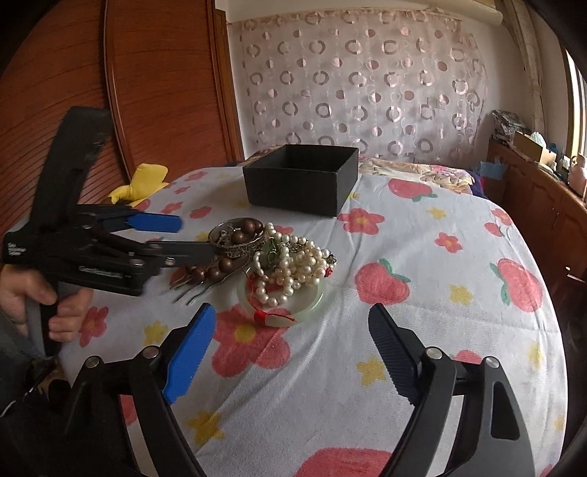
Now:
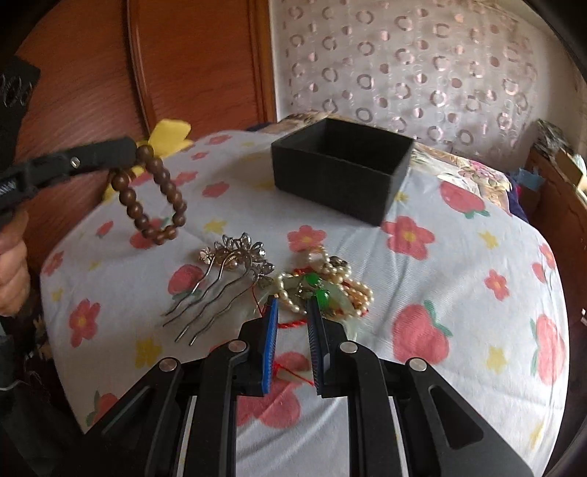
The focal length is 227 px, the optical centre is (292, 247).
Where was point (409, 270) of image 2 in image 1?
[364, 242]
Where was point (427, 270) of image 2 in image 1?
[379, 240]
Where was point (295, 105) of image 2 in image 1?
[260, 142]
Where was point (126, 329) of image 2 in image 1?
[135, 319]
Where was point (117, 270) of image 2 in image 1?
hidden
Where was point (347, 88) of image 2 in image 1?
[308, 119]
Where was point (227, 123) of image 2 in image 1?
[199, 165]
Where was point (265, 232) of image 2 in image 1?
hidden
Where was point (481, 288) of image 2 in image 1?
[432, 246]
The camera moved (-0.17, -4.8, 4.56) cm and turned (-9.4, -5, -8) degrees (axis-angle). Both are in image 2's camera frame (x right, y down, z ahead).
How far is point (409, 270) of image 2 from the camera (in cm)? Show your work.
Match in image 1: (364, 242)
Lens distortion: too large to triangulate
Depth ≈ 16.7 cm
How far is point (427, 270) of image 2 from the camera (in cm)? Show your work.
Match in image 1: (379, 240)
Lens distortion: too large to triangulate
Depth ≈ 16.5 cm
